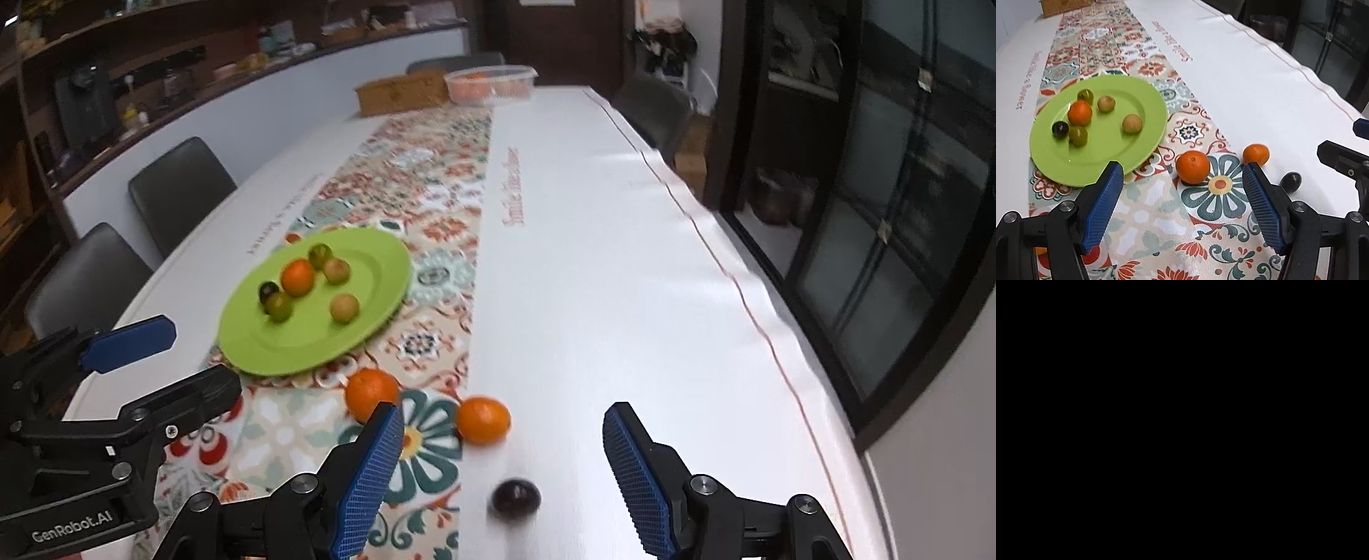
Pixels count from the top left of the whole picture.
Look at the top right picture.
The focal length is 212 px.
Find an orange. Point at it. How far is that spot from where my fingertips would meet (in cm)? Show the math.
Where the fingertips would meet: at (1182, 165), depth ≈ 13.1 cm
Orange: at (1193, 167), depth ≈ 22.5 cm
Forward = object depth - fingertip depth = 22.5 - 13.1 = 9.4 cm
Right of the fingertips ≈ 1.2 cm
Down from the fingertips ≈ 2.8 cm
Distance = √(forward² + right² + down²) = √(9.4² + 1.2² + 2.8²) = 9.9 cm
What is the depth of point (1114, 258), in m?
0.173
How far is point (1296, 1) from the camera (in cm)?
118.5
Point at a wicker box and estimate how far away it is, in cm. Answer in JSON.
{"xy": [1066, 1], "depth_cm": 78.7}
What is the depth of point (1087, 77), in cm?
40.5
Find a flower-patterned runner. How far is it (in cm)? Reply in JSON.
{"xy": [1151, 220], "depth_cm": 20.8}
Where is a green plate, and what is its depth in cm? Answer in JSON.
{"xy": [1117, 151], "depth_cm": 26.8}
